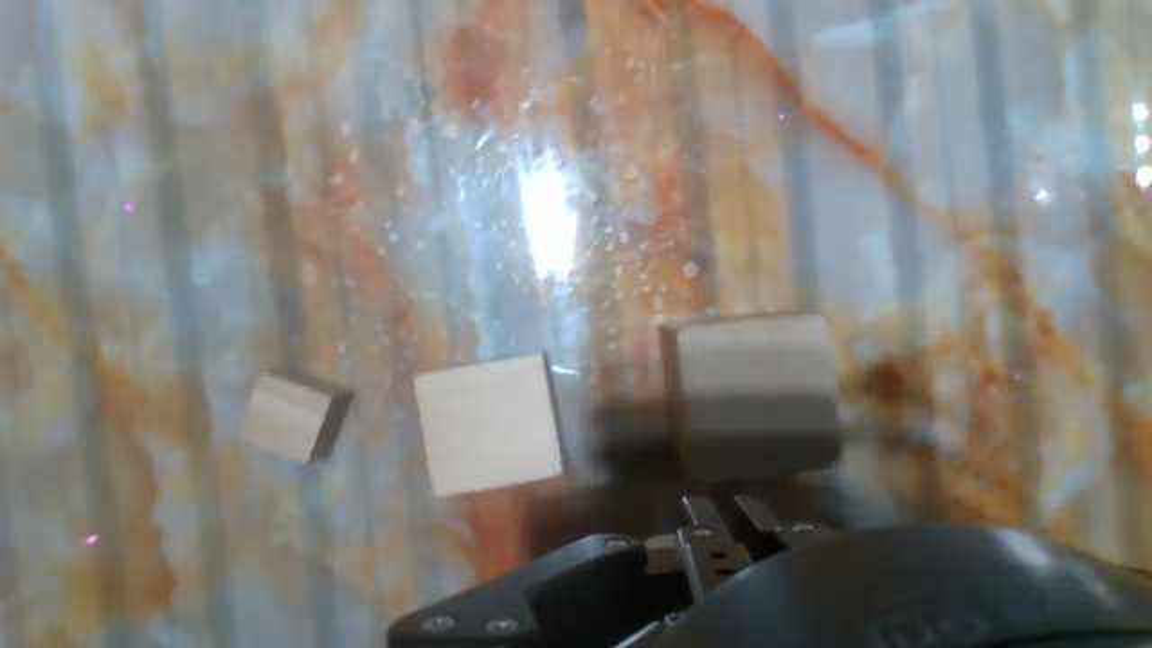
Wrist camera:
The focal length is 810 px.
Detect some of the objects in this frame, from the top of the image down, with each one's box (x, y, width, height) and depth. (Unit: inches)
1. wooden block: [662, 315, 179, 166], 11.8 in
2. wooden block: [414, 355, 148, 142], 12.3 in
3. wooden block: [241, 371, 112, 92], 12.9 in

